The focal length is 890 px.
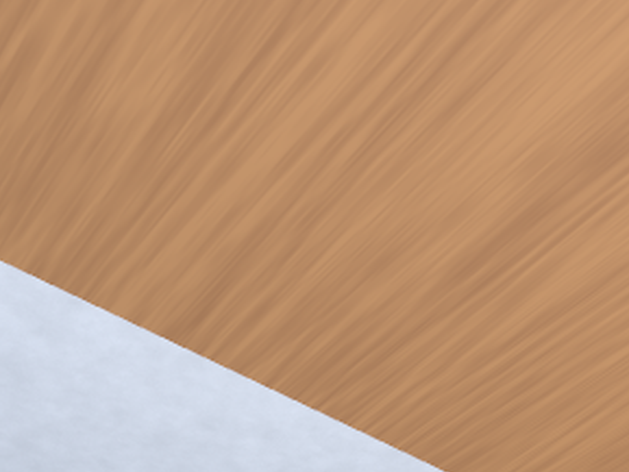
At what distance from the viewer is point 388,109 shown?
0.457m

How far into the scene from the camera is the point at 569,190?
0.482m

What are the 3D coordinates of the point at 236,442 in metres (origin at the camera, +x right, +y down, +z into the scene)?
(-0.157, 0.417, 1.805)

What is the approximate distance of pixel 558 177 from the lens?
18.77 inches

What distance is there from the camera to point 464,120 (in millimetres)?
458

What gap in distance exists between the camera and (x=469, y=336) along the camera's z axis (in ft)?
1.852

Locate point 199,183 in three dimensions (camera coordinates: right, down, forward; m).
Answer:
(-0.063, -0.028, 0.499)

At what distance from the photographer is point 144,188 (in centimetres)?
50.4

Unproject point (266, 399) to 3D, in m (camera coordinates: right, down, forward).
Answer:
(-0.091, 0.311, 1.706)

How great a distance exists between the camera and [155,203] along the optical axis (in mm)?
510

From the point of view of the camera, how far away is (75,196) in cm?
51.1

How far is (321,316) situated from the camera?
0.562m
